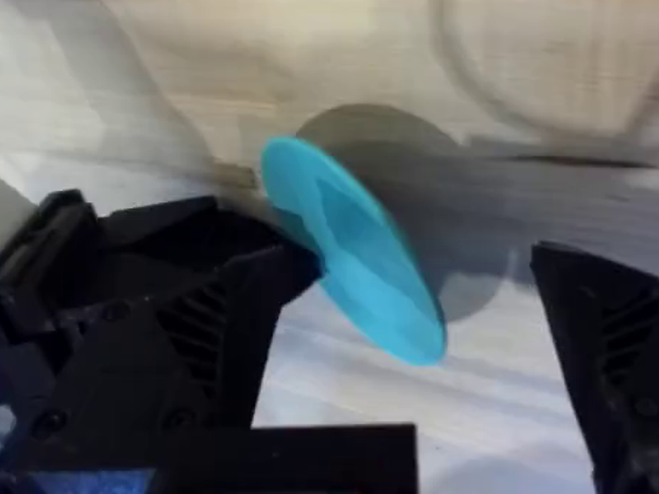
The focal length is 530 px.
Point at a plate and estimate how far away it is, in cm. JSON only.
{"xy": [359, 267], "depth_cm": 24.6}
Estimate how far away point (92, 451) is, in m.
0.103
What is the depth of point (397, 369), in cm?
29.1
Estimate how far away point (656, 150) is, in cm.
18.5
